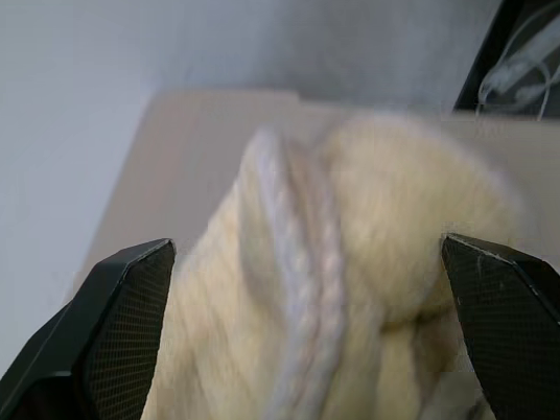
Estimate depth: point (397, 333). In cm, please.
=> 10.2 centimetres
Is point (379, 388) at a shallower depth than point (551, 387)?
=> no
I'd like to know the distance between the towel @ (336, 316) and point (142, 258). In cm, please.
=> 4.3 centimetres
Need depth of the towel @ (336, 316) from the camera. In cm, please.
=> 9.1 centimetres
Find the depth of point (343, 332). In cm, please.
=> 9.1 centimetres
